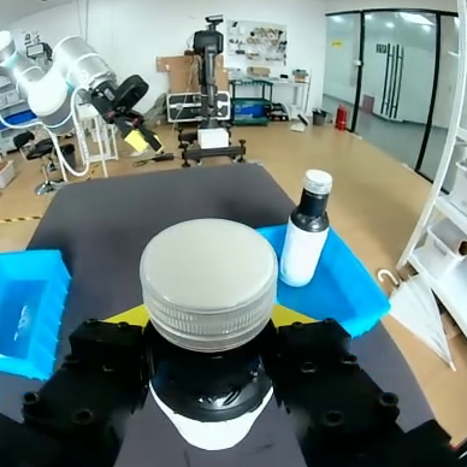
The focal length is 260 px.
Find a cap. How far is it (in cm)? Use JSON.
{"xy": [207, 270], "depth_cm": 7.7}
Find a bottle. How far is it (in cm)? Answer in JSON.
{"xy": [309, 222], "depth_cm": 35.1}
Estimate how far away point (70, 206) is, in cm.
62.3
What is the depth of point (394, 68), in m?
2.706
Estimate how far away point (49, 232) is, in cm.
52.5
